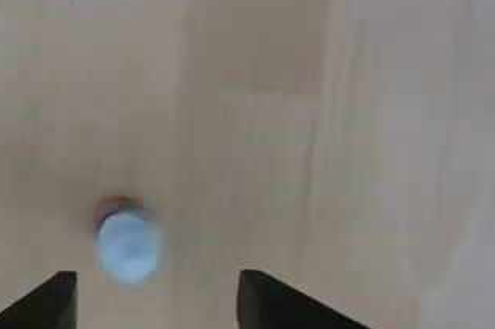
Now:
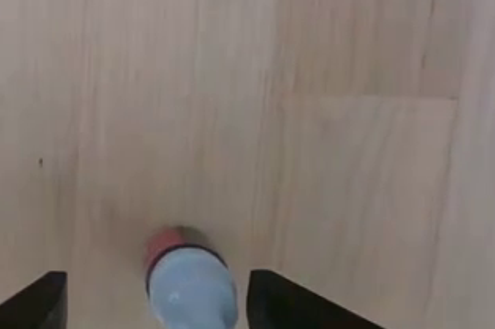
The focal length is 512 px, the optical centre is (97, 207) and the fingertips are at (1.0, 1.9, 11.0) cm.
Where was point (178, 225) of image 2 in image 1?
[116, 195]
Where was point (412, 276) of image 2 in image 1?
[287, 228]
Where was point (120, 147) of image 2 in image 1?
[72, 133]
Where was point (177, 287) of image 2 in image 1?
[116, 241]
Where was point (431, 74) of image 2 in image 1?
[299, 81]
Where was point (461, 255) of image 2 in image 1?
[321, 213]
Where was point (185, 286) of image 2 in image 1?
[122, 240]
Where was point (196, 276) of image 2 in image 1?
[127, 229]
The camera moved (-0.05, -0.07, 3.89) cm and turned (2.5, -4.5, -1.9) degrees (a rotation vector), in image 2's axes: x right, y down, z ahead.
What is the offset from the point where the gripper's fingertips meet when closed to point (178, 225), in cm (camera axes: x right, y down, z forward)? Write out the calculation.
In image 1: (116, 195)
Lens distortion: small
Corrected for the turn = (116, 195) rotated by (-2.5, 4.5, 1.9) degrees = (156, 219)
Disparity in x = 156 - 178 = -22 px
Pixels from centre = 156 - 97 = 59 px
Depth = (focal length * move right - pixels from centre * move ahead) / disparity = (512 * (-0.05) - 59 * 3.89) / (-22) = (-25.6 - 229.51) / (-22) = -255.11 / (-22) = 11.6 cm
Right of the camera = (x - centre x) * depth / focal length = (178 - 97) * 11.6 / 512 = 1.8 cm
Down from the camera = (y - centre y) * depth / focal length = (225 - 207) * 11.6 / 512 = 0.4 cm
Offset = (right, down, depth) - fingertips = (1.8, 0.4, 11.6) - (1.0, 1.9, 11.0) = (0.8, -1.5, 0.6) cm
Between the fingers? maybe
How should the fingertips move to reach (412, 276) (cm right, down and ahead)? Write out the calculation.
In image 1: (287, 228)
Lens distortion: small
Corrected for the turn = (287, 228) rotated by (-2.5, 4.5, 1.9) degrees = (334, 259)
Disparity in x = 334 - 412 = -78 px
Pixels from centre = 334 - 97 = 237 px
Depth = (focal length * move right - pixels from centre * move ahead) / disparity = (512 * (-0.05) - 237 * 3.89) / (-78) = (-25.6 - 921.93) / (-78) = -947.53 / (-78) = 12.1 cm
Right of the camera = (x - centre x) * depth / focal length = (412 - 97) * 12.1 / 512 = 7.4 cm
Down from the camera = (y - centre y) * depth / focal length = (276 - 207) * 12.1 / 512 = 1.6 cm
Offset = (right, down, depth) - fingertips = (7.4, 1.6, 12.1) - (1.0, 1.9, 11.0) = (6.4, -0.3, 1.1) cm
Between the fingers? no
